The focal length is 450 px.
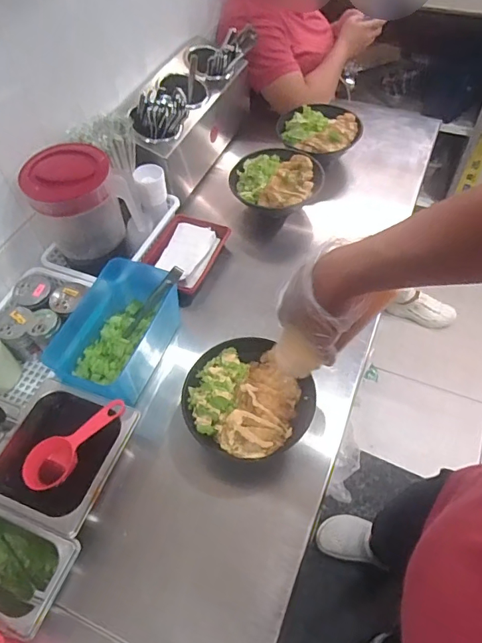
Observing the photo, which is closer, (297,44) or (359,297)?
(359,297)

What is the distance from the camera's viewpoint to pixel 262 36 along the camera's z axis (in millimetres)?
1041

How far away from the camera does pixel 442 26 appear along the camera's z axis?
52.48 inches

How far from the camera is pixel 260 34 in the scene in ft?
3.41

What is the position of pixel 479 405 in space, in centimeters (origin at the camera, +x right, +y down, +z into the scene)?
(78.7, 27.7, 149.4)

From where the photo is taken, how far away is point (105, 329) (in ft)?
2.44

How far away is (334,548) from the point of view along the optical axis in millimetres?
1223

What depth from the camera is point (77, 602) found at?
1.873 feet

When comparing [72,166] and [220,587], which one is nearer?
[220,587]

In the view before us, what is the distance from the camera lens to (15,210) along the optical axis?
29.36 inches

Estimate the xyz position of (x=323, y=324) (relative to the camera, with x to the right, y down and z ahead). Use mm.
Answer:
(87, 3, 474)

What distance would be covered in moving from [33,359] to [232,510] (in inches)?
16.00

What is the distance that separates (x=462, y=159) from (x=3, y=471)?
1820 millimetres

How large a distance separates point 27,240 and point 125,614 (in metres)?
0.65

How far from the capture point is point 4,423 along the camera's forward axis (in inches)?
23.92

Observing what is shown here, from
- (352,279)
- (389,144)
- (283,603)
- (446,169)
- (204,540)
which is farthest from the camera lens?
(446,169)

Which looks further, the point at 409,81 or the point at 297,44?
the point at 409,81

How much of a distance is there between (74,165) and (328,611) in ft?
4.00

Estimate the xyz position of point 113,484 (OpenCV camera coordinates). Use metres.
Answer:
(-0.190, 0.243, 0.674)

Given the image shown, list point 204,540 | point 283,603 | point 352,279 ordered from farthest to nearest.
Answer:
point 204,540, point 283,603, point 352,279

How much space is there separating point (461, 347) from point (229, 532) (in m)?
1.31

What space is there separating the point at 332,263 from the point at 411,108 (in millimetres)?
1475

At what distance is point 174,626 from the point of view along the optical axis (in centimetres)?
54.6
